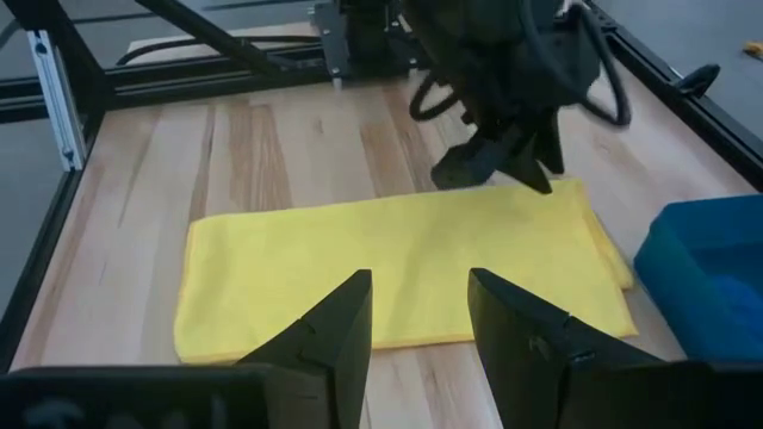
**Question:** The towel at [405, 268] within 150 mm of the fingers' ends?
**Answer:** No.

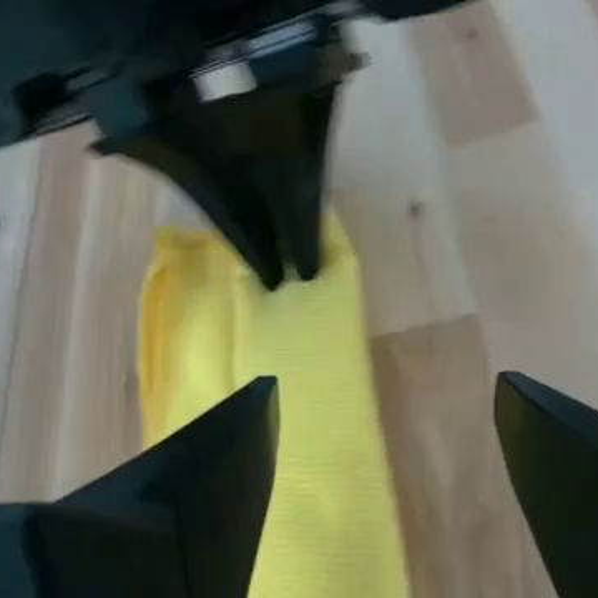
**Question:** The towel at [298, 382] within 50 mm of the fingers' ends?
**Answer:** No.

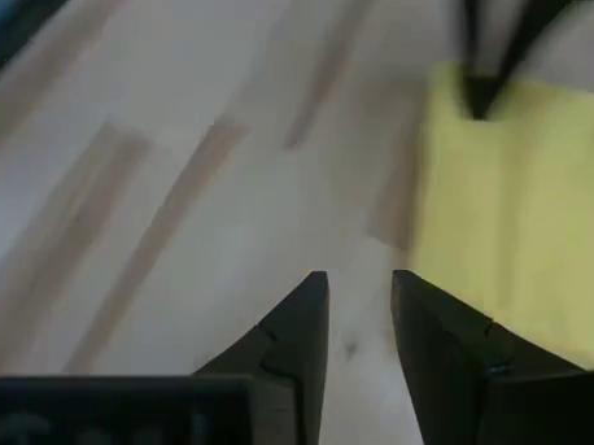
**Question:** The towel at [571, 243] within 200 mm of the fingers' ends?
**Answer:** Yes.

